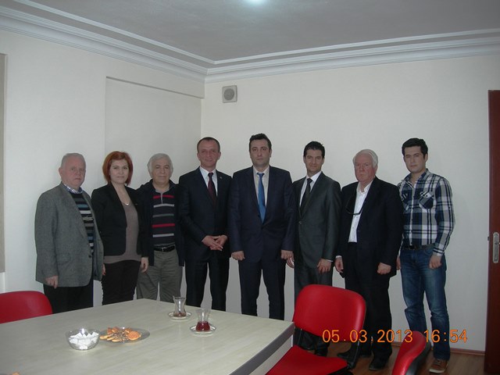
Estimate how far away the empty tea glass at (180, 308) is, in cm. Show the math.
Edges: (179, 296), (179, 317)
Actual size ~ 10.5 cm
Size in pixels = 317 - 296 = 21 px
Focal length ~ 550 px
Distance = focal length * actual size / size in pixels = 550 * 10.5 / 21 = 275.0 cm
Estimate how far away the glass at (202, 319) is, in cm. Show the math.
Edges: (202, 308), (202, 332)
Actual size ~ 10.4 cm
Size in pixels = 332 - 308 = 24 px
Distance = focal length * actual size / size in pixels = 550 * 10.4 / 24 = 238.3 cm
